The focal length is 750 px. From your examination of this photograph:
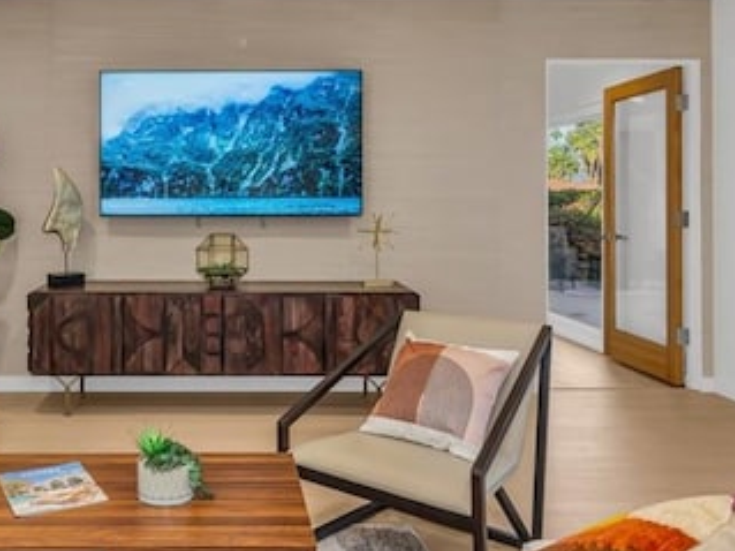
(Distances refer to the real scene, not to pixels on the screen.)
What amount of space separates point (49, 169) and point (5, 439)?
5.70ft

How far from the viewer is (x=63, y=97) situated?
4.45 meters

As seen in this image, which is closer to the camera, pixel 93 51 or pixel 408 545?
pixel 408 545

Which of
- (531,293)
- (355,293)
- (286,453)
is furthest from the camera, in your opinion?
(531,293)

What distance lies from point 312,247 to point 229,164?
750 mm

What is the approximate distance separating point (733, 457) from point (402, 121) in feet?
8.29

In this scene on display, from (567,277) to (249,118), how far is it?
377 centimetres

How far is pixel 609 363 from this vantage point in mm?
6179

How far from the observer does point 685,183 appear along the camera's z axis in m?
5.35

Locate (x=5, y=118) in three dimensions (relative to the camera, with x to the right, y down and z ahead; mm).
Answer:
(-2274, -989, 4376)

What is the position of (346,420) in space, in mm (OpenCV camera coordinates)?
(-135, 817, 4320)

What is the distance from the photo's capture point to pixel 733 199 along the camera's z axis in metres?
5.08

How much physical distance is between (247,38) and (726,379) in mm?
3680

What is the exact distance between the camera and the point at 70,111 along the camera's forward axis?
175 inches

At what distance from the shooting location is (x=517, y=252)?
16.6 feet

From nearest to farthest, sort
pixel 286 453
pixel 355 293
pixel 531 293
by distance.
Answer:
pixel 286 453 → pixel 355 293 → pixel 531 293

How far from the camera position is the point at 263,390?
15.7 ft

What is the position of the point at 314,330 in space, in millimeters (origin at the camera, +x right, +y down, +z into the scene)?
(-312, 310, 4264)

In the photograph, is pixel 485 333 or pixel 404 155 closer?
pixel 485 333

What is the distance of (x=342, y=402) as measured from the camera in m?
4.67

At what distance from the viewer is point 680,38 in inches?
204

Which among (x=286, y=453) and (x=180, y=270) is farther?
(x=180, y=270)

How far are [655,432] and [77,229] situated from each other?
3394 millimetres
